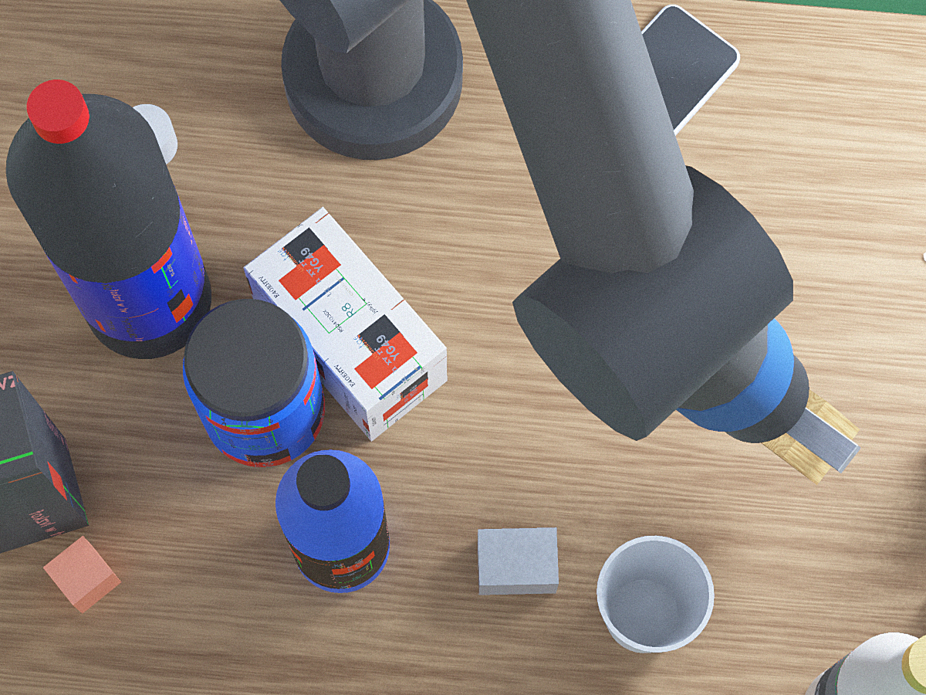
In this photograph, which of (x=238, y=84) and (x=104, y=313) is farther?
(x=238, y=84)

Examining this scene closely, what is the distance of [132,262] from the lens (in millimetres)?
1103

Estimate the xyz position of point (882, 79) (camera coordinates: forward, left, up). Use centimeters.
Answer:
(133.4, -30.0, 19.2)

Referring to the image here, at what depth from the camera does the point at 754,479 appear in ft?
4.08

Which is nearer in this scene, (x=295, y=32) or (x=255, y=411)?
(x=255, y=411)

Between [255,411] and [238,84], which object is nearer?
[255,411]

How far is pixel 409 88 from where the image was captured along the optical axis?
4.216 ft

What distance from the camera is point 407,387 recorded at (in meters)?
1.20

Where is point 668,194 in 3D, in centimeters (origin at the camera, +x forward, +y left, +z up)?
(89.8, -9.9, 7.3)

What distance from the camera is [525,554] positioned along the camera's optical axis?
1.19m

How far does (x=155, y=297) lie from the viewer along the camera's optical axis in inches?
45.98

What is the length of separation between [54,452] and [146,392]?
104 millimetres

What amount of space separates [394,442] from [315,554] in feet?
0.54

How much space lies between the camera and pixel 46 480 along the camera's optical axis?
1.11m

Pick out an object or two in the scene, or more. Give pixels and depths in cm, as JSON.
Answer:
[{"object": "block", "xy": [518, 561], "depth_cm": 119.2}, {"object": "bottle", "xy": [334, 520], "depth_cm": 107.8}]

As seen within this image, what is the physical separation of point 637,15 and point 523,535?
401mm

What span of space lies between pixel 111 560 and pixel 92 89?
341 millimetres

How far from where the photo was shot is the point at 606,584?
116.5 centimetres
